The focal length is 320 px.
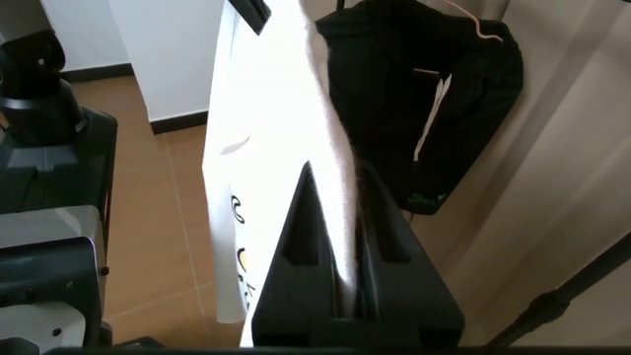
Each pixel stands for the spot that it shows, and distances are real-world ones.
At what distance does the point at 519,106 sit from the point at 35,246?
79.4 centimetres

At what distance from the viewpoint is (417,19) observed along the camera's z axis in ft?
1.84

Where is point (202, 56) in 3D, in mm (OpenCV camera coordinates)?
(-593, -639, 1673)

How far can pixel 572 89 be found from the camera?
1.735 ft

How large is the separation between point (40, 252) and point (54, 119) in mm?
177

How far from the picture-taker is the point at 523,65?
1.879 ft

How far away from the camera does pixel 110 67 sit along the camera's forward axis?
2.06m

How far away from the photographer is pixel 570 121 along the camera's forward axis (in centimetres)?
55.2

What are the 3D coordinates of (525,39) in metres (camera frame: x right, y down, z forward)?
(0.381, -0.248, 0.566)

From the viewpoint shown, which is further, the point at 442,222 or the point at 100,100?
the point at 100,100

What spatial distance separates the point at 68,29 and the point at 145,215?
129.3cm

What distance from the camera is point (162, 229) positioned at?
4.614ft

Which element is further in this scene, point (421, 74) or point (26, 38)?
point (421, 74)

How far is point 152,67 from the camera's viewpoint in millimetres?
1609

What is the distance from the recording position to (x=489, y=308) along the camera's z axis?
0.95 meters

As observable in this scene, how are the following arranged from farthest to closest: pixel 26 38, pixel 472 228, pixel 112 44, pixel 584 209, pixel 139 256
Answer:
pixel 112 44 > pixel 139 256 > pixel 472 228 > pixel 584 209 > pixel 26 38

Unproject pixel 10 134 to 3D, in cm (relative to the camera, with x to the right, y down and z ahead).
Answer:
(-39.8, -5.5, 40.7)

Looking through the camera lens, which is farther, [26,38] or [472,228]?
[472,228]

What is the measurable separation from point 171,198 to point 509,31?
1.47 metres

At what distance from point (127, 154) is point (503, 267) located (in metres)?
1.80

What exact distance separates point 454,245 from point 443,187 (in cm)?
24.1

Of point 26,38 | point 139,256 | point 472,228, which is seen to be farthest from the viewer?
point 139,256

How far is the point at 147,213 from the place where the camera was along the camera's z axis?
146.0 centimetres
